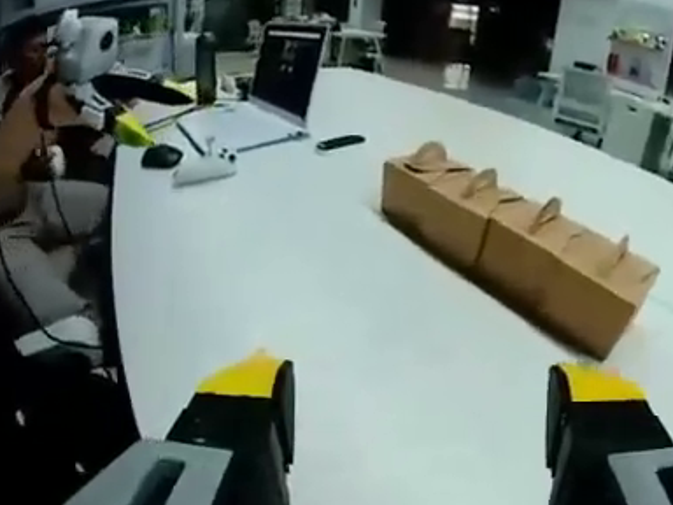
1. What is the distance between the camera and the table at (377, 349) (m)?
Close to 0.350 metres.
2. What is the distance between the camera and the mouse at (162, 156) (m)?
Close to 0.685 metres.
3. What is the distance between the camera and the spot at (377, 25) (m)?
Close to 5.234 metres.
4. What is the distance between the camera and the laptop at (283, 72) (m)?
Close to 0.871 metres.
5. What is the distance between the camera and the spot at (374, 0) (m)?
Close to 5.022 metres.
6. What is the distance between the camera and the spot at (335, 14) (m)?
Close to 5.228 metres.
